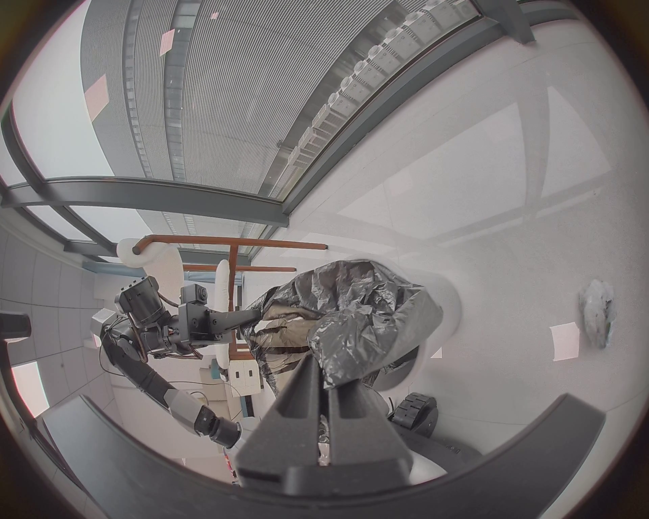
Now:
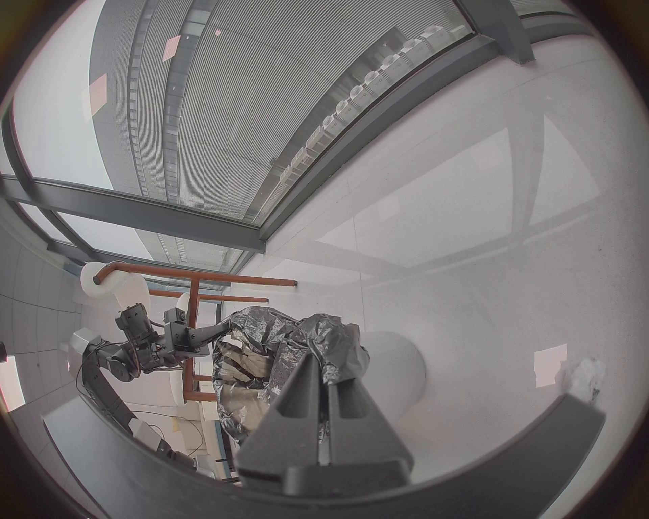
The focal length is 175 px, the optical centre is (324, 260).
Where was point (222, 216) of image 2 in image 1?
[245, 193]
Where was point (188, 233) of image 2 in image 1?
[213, 211]
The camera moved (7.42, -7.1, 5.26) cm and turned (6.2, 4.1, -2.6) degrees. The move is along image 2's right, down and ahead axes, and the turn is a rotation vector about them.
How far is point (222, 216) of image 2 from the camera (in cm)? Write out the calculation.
Match in image 1: (245, 193)
Lens distortion: too large to triangulate
Depth by eye ≈ 100.0 cm
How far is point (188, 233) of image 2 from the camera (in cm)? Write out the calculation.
Match in image 1: (213, 211)
Lens distortion: too large to triangulate
Depth by eye ≈ 87.3 cm
